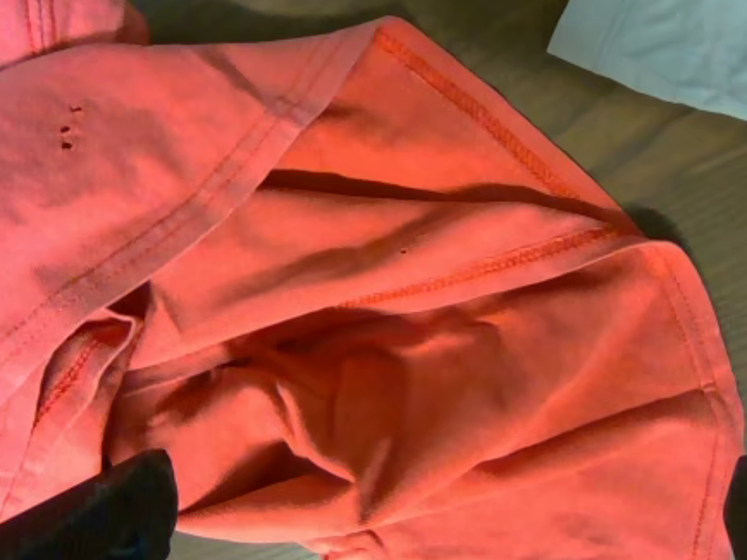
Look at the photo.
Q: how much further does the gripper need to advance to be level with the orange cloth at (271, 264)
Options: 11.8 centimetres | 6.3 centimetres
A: 11.8 centimetres
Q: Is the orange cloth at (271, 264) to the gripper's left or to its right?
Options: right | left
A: left
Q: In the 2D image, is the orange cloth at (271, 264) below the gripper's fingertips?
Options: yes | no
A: no
